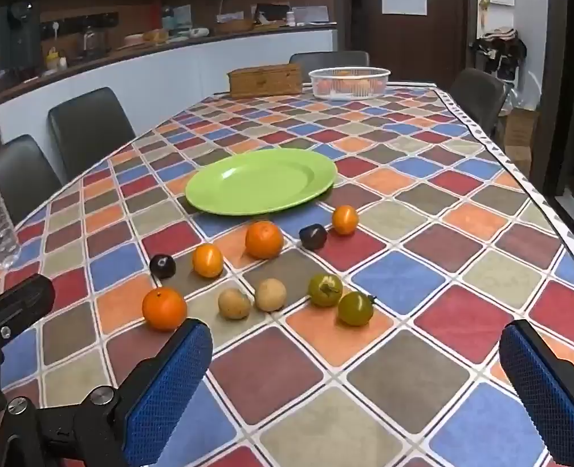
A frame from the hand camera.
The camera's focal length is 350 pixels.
What distance separates pixel (300,14) from the camera? Use centimetres. Number only. 206.6
Which one's further back, pixel (465,455) or pixel (396,5)? pixel (396,5)
How far from pixel (501,195) is pixel (153,369)? Use centimetres. Number only. 48.4
